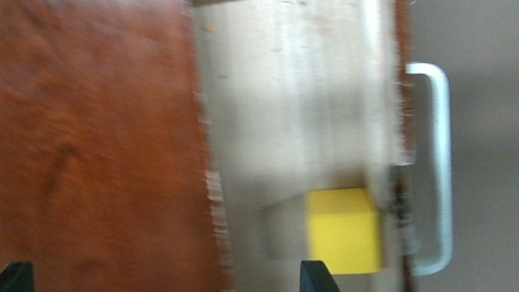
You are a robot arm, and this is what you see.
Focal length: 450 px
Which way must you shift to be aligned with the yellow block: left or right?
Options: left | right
right

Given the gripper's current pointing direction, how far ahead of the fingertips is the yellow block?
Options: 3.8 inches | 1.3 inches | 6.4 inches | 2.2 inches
6.4 inches

